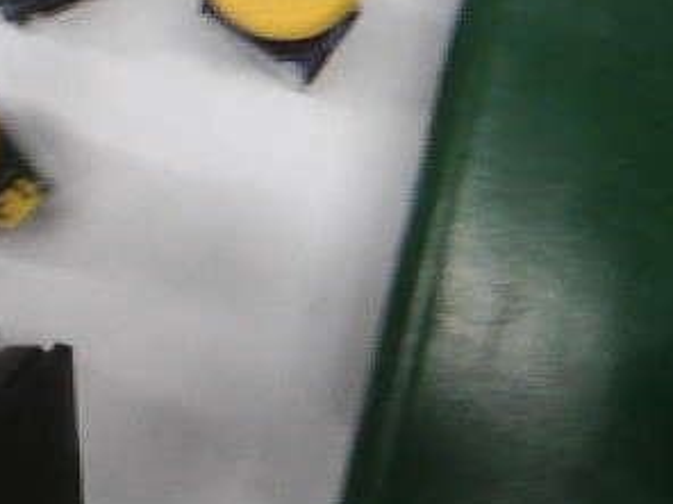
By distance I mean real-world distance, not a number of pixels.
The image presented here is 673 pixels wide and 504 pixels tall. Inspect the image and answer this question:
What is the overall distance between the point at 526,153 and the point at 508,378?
0.170 ft

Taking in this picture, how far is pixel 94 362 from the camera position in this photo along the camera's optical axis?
318mm

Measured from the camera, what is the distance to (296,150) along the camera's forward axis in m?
0.323

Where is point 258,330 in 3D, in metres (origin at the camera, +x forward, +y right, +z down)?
(0.321, -0.022, 0.022)

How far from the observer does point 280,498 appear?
1.050ft

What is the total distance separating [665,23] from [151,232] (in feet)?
0.499

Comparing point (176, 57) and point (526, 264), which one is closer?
point (526, 264)

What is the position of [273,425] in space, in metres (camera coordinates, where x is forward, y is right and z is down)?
(0.320, -0.017, 0.049)

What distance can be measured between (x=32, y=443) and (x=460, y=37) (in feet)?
0.591

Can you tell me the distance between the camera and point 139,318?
319 millimetres

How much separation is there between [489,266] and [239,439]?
4.01 inches

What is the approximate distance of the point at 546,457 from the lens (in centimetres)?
25.6

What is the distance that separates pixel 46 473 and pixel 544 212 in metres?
0.168

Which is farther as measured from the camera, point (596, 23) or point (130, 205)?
point (130, 205)

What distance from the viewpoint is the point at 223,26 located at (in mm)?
296

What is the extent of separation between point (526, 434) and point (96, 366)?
0.415ft

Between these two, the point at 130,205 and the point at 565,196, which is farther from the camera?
the point at 130,205

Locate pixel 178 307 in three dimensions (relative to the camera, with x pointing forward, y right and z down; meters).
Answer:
(0.320, -0.045, 0.015)

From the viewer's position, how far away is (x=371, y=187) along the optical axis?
32.4cm

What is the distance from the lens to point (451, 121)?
0.258 metres

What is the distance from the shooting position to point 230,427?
32.0 centimetres
